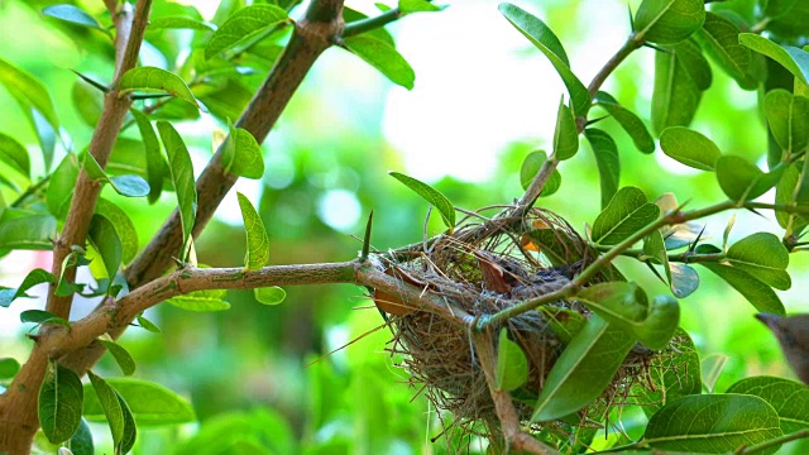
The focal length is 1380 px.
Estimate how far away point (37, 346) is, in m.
0.52
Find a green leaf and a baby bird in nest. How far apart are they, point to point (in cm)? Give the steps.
Green leaf: pixel (181, 181), depth ≈ 50.0 cm
Baby bird in nest: pixel (521, 277), depth ≈ 53.0 cm
Gap across the image ≈ 13.1 cm
Depth gap = 53.0 − 50.0 = 3.0 cm
Total distance = √(gap across the image² + depth gap²) = √(13.1² + 3.0²) = 13.4 cm
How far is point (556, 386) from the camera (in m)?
0.43
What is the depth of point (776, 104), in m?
0.44
